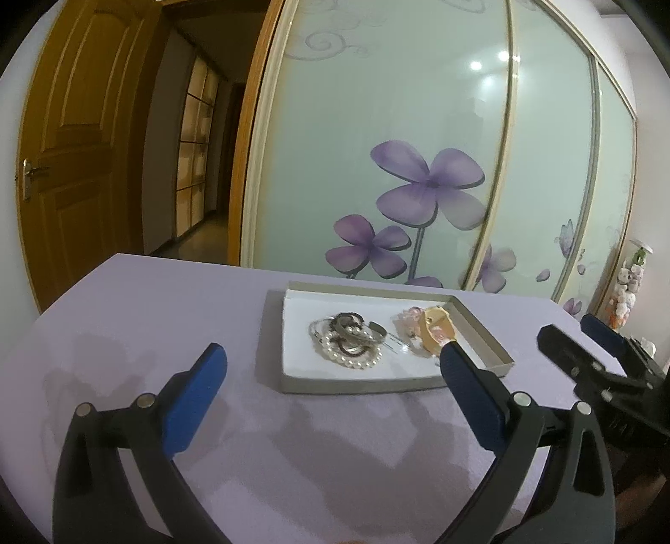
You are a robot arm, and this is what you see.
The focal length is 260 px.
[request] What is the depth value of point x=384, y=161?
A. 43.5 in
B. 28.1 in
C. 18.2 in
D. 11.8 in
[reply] B. 28.1 in
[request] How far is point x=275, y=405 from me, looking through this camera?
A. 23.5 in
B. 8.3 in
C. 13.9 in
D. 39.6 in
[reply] B. 8.3 in
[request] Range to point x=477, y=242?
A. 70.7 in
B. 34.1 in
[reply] B. 34.1 in
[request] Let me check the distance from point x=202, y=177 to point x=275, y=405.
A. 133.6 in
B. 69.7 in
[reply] A. 133.6 in
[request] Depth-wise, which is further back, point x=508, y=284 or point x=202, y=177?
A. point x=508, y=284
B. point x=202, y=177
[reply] B. point x=202, y=177
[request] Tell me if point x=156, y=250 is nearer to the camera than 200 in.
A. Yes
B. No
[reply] A. Yes
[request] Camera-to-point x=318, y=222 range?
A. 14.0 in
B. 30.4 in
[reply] B. 30.4 in
